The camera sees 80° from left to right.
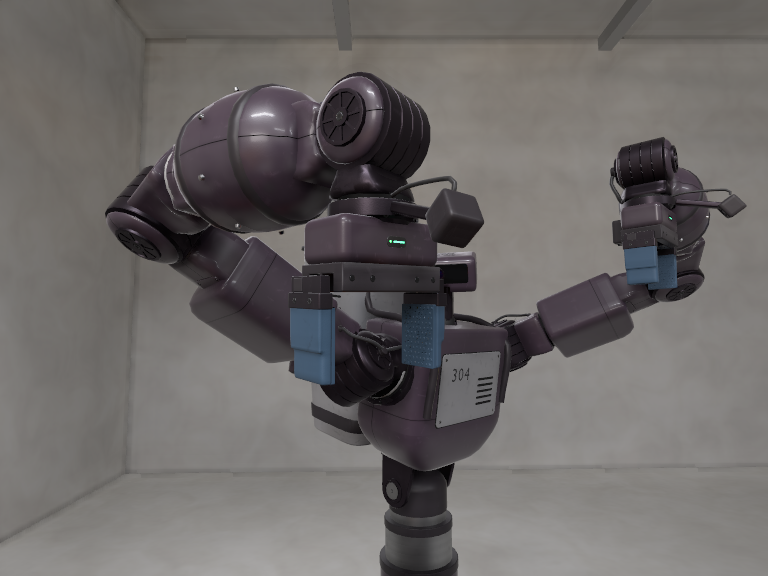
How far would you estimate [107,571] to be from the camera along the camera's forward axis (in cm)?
246.7

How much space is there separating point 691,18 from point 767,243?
7.541 ft

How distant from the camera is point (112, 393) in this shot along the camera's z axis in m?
4.01

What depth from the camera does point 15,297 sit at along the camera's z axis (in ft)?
9.65

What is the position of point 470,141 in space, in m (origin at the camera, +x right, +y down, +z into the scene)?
(0.862, -1.459, 4.545)

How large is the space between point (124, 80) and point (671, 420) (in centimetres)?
601.5

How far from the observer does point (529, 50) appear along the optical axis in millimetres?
4646

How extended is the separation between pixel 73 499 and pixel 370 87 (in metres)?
4.33

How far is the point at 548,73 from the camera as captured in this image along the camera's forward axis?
462.4 centimetres

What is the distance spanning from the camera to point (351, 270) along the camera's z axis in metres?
0.31

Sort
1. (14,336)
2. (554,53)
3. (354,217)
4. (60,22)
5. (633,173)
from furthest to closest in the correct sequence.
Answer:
(554,53) > (60,22) > (14,336) > (633,173) > (354,217)

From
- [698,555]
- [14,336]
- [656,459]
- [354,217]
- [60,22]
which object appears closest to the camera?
[354,217]

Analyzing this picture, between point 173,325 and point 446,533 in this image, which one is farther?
point 173,325

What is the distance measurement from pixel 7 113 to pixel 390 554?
3508 mm

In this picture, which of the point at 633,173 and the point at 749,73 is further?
the point at 749,73

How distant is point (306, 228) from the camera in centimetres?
33.5

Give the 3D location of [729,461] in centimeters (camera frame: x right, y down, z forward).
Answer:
(323.2, 162.3, 427.0)

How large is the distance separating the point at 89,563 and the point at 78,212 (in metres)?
2.47

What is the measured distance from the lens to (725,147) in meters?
4.57

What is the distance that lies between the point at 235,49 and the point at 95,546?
4.39 m

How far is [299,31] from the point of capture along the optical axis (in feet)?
14.84

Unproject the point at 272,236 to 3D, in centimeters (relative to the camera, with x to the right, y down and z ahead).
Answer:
(-108.2, -50.0, 442.9)

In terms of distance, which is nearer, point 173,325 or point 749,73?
point 173,325
